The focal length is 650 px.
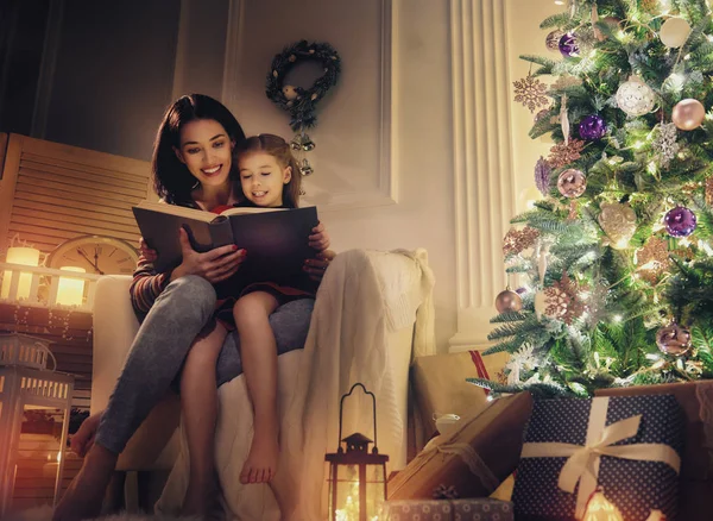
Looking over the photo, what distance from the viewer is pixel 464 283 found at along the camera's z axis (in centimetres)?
233

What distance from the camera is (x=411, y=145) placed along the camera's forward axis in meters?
2.58

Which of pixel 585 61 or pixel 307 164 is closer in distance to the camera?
pixel 585 61

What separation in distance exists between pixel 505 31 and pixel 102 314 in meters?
1.80

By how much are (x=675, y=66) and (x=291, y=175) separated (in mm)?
976

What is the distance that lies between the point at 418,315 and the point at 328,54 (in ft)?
4.76

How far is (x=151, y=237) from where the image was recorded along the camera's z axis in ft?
4.99

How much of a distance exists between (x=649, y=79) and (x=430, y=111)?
1.33m

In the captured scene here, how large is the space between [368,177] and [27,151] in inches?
58.6

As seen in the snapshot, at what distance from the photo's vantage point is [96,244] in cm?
291

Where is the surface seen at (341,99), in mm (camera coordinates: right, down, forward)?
(-63, -679, 2754)

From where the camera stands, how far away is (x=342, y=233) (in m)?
2.57

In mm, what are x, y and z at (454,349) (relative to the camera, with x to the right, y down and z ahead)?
(335, 302, 2229)

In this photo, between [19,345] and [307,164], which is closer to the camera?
[19,345]

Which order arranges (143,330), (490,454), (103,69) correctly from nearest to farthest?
(490,454) → (143,330) → (103,69)

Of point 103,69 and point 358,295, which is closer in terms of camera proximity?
point 358,295

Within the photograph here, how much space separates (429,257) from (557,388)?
1.19 meters

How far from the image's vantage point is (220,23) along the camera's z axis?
3162mm

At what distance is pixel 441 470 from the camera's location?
1090mm

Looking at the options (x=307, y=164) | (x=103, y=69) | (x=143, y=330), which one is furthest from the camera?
(x=103, y=69)

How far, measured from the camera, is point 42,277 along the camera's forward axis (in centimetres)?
258

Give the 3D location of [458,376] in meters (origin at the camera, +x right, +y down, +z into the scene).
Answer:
(0.27, 0.31, 1.76)

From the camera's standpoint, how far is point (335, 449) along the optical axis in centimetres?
131
